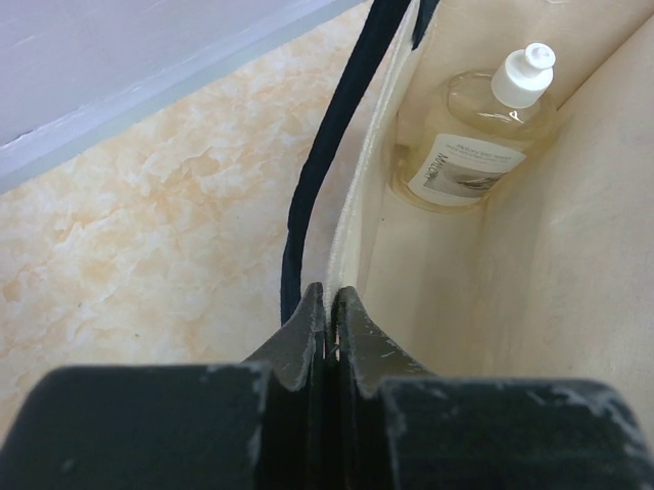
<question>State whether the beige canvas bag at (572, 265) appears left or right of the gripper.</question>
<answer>Looks like right.</answer>
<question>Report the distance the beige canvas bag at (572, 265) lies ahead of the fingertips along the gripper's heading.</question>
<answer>Something like 0.053 meters.</answer>
